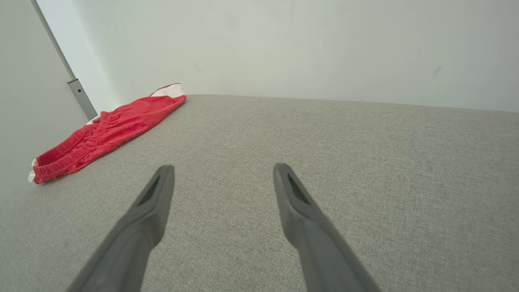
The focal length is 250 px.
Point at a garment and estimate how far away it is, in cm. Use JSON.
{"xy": [120, 124], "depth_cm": 43.2}
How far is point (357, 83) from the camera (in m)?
0.51
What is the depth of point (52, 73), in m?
0.92
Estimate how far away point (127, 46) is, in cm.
87.8
